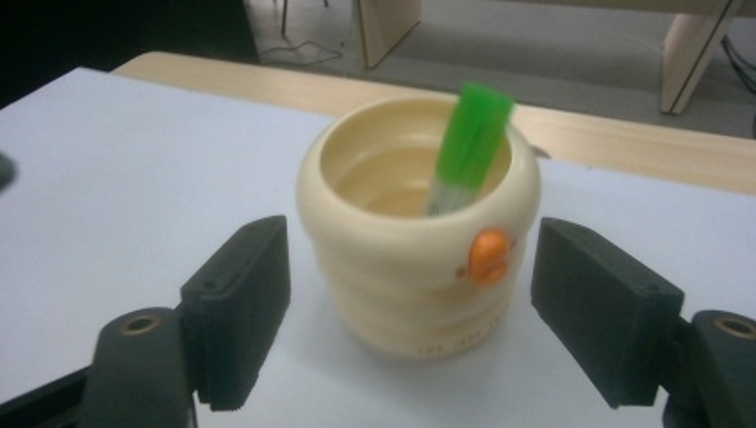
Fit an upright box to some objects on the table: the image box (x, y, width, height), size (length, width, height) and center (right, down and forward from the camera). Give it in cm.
1. cream ceramic cup: [296, 96, 244, 262], [9.2, 9.1, 10.1], [1.9, 1.2, 19.1] cm

